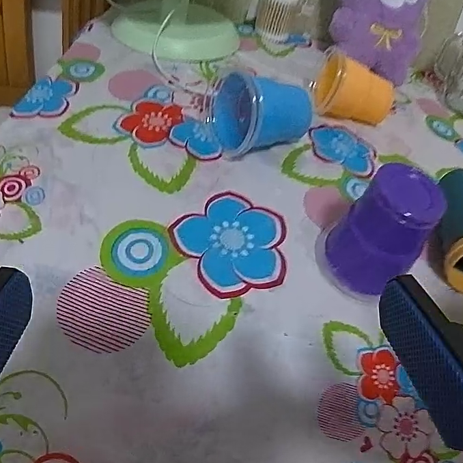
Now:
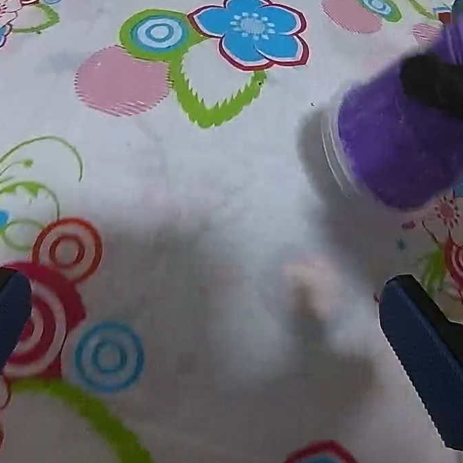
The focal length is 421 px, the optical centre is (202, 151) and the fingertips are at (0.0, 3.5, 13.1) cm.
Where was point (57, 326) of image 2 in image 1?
out of view
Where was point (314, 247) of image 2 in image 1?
out of view
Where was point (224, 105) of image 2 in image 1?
[199, 341]
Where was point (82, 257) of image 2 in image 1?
out of view
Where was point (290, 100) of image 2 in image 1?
[263, 329]
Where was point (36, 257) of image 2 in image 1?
out of view
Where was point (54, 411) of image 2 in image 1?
out of view
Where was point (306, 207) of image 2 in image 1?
[270, 440]
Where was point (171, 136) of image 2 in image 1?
[148, 375]
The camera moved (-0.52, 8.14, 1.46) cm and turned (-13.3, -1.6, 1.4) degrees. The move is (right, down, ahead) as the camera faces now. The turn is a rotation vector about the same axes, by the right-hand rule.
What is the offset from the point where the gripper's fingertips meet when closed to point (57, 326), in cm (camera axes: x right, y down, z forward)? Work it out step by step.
Match in image 1: out of view, so can't triangulate
Depth by eye ≈ 14.9 cm
Right of the camera ≈ -5.8 cm
Down from the camera ≈ 6.9 cm
Offset = (right, down, depth) − fingertips = (-5.8, 6.9, 14.9) − (0.0, 3.5, 13.1) = (-5.8, 3.4, 1.8) cm
Between the fingers? no
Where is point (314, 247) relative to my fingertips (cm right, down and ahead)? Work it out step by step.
Match in image 1: out of view, so can't triangulate
Depth by eye ≈ 18.6 cm
Right of the camera ≈ 5.2 cm
Down from the camera ≈ 4.4 cm
Offset = (right, down, depth) − fingertips = (5.2, 4.4, 18.6) − (0.0, 3.5, 13.1) = (5.2, 0.9, 5.5) cm
Between the fingers? no
